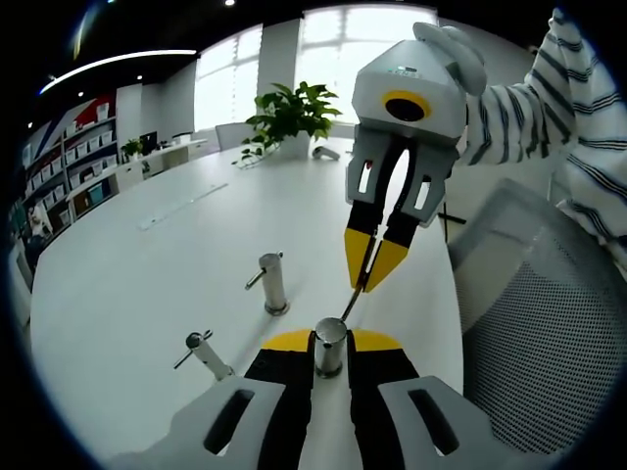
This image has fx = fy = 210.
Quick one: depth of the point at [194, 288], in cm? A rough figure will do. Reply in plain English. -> The range from the camera to the point at [194, 288] is 21 cm.
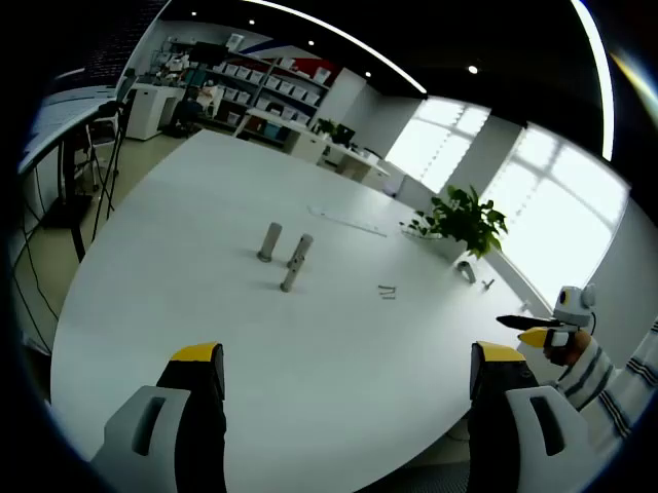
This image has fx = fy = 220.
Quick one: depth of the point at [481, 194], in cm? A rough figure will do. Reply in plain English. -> The range from the camera to the point at [481, 194] is 237 cm.
